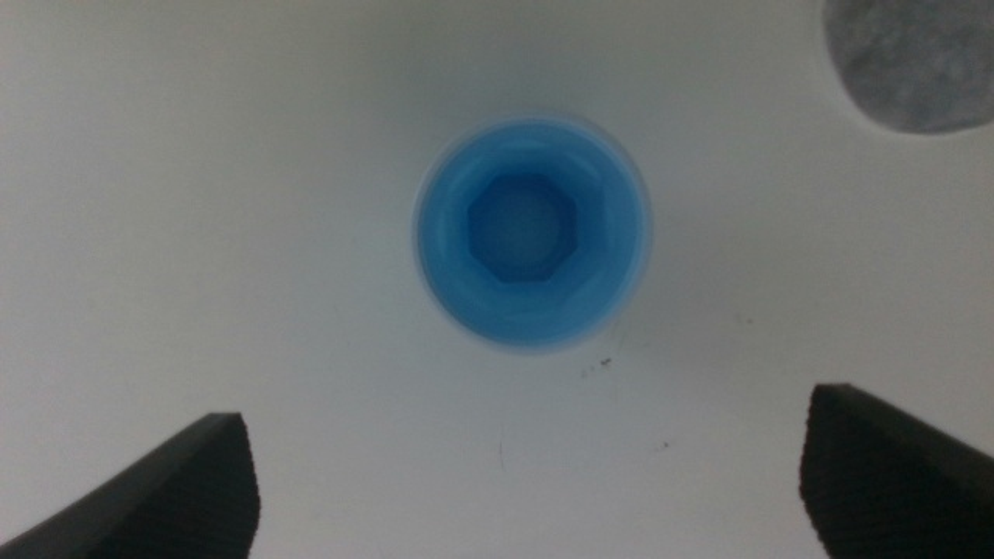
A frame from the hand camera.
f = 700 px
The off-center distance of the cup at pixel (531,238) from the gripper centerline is one centimetre right.
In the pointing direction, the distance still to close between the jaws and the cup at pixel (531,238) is sixteen centimetres.
